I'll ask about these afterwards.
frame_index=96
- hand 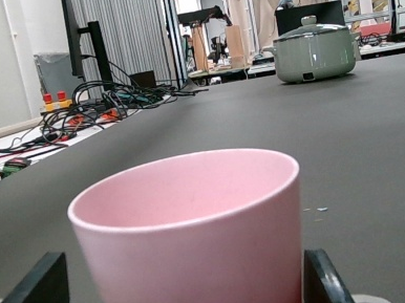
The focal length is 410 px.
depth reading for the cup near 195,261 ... 0.105 meters
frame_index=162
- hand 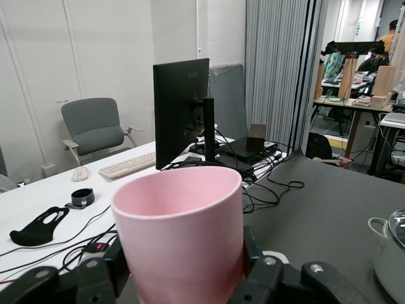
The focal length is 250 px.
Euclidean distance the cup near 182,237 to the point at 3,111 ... 2.180 meters
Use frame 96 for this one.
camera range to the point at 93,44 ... 1.458 meters
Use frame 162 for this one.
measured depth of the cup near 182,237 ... 0.097 meters
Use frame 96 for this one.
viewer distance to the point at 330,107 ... 0.718 meters
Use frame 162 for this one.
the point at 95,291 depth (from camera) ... 0.086 meters
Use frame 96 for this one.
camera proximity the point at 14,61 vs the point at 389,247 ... the point at 389,247
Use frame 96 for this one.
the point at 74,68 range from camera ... 1.228 meters
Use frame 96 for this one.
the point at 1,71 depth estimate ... 2.635 meters
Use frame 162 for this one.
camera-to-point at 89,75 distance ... 2.101 meters
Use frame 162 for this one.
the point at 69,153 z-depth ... 2.135 meters
